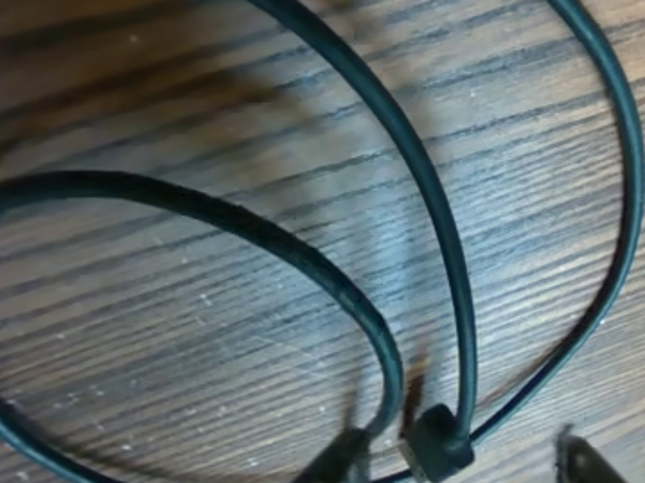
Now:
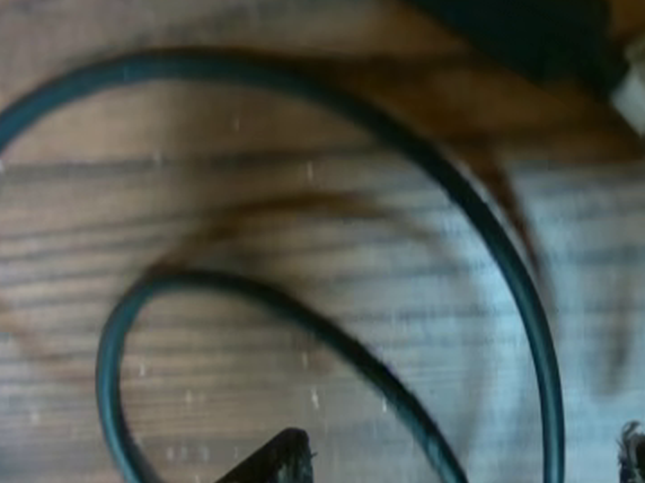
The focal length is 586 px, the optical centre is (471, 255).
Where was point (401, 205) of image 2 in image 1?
[247, 58]
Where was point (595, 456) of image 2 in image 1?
[487, 281]
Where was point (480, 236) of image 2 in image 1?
[338, 76]
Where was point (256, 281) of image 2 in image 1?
[103, 181]
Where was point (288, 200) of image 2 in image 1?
[116, 76]
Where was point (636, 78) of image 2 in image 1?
out of view
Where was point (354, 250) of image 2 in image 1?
[208, 120]
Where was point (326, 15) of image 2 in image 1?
out of view
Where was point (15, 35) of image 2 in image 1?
out of view
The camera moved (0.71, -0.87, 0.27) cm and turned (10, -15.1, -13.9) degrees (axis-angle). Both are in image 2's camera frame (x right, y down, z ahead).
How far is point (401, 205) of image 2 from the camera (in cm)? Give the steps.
Same point in image 1: (247, 58)
Lens distortion: small
Corrected for the turn = (247, 58) rotated by (-10, 15.1, 13.9) degrees = (452, 148)
Shift in y = 148 − 205 = -57 px
Pixels from centre = 148 − 255 = -107 px
Depth = (focal length × move down − pixels from centre × move ahead) / shift = (586 × (-0.87) − (-107) × 0.27) / (-57) = (-509.82 − (-28.89)) / (-57) = -480.93 / (-57) = 8.4 cm
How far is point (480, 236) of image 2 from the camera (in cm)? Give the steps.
Same point in image 1: (338, 76)
Lens distortion: small
Corrected for the turn = (338, 76) rotated by (-10, 15.1, 13.9) degrees = (528, 178)
Shift in y = 178 − 236 = -58 px
Pixels from centre = 178 − 255 = -77 px
Depth = (focal length × move down − pixels from centre × move ahead) / shift = (586 × (-0.87) − (-77) × 0.27) / (-58) = (-509.82 − (-20.79)) / (-58) = -489.03 / (-58) = 8.4 cm
